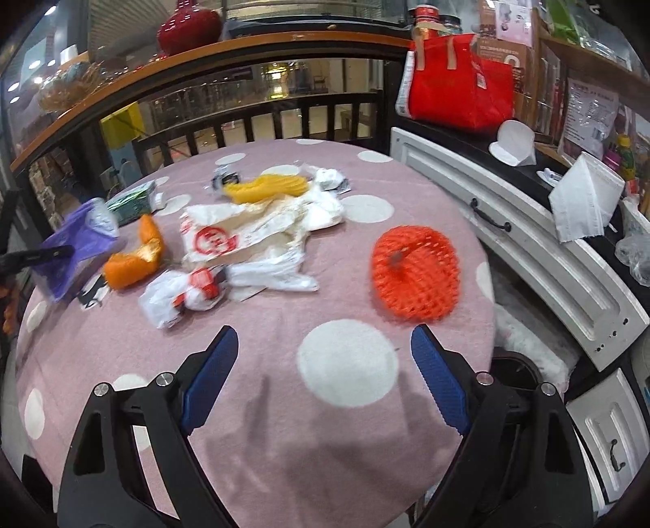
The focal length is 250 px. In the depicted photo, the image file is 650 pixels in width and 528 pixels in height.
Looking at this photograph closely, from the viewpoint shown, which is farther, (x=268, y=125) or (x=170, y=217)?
(x=268, y=125)

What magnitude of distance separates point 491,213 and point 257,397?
0.50 metres

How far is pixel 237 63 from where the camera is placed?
1.905ft

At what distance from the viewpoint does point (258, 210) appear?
0.26 meters

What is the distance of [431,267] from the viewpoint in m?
0.18

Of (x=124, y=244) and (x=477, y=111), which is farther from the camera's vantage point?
(x=477, y=111)

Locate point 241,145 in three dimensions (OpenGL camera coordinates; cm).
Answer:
(-22.5, 31.3, -58.3)

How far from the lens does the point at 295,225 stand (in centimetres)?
24.6

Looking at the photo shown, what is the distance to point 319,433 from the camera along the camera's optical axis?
0.13 m

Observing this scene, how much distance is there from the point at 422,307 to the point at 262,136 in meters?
1.18

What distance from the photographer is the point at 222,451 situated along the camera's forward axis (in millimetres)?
116

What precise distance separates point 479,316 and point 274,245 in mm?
192

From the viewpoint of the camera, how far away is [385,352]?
0.17 metres

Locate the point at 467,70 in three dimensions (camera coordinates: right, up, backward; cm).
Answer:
(30.9, 42.2, -35.4)

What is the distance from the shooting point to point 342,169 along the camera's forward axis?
40.4cm

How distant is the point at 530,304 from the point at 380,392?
546 mm

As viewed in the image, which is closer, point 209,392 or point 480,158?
point 209,392
